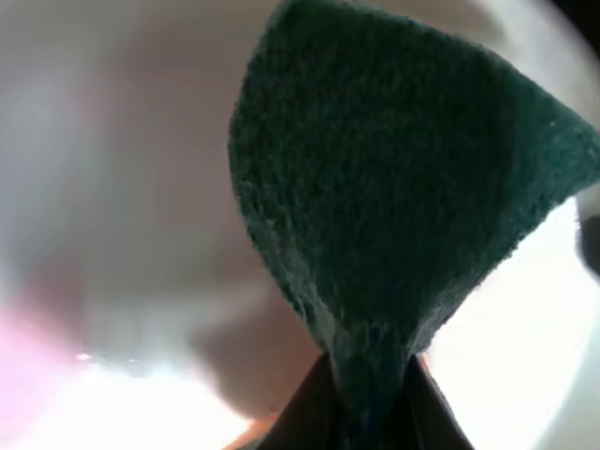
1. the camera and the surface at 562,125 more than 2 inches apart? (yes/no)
Yes
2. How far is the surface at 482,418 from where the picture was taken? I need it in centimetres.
About 13.6 centimetres
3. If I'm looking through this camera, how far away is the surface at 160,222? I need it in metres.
About 0.113 metres
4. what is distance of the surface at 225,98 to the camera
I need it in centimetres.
About 10.7 centimetres
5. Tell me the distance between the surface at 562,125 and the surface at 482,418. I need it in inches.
About 3.9 inches
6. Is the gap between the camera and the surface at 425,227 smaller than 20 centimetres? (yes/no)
Yes
